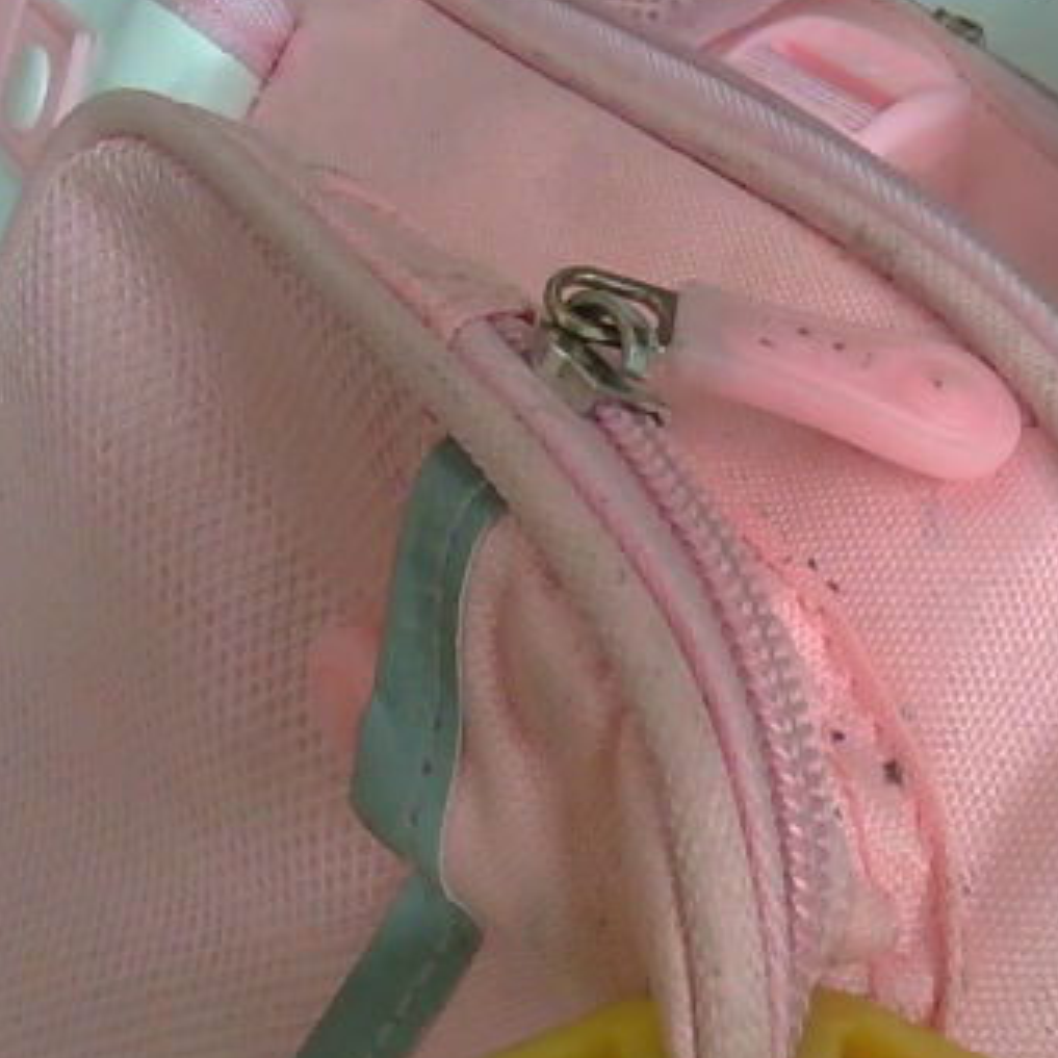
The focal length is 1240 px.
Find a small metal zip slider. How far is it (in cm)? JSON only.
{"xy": [912, 401], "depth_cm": 9.7}
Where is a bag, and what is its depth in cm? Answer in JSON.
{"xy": [466, 351], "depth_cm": 9.0}
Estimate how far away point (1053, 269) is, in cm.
17.7
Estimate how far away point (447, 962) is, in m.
0.102
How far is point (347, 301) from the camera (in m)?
0.096
